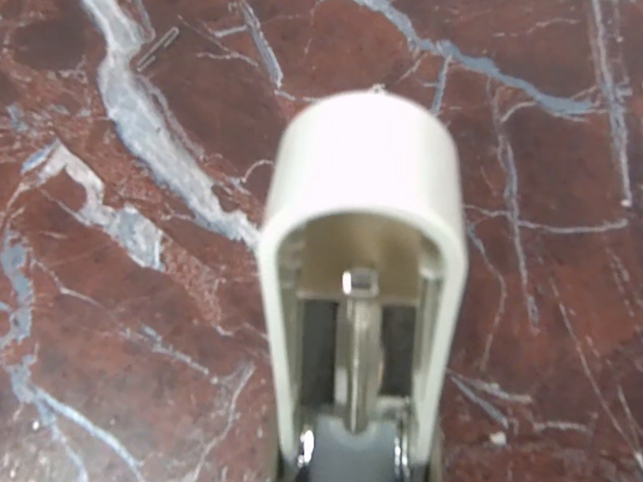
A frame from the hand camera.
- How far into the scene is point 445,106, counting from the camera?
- 137 millimetres.
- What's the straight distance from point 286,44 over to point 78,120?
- 48 millimetres.
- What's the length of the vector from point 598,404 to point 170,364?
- 83 millimetres.
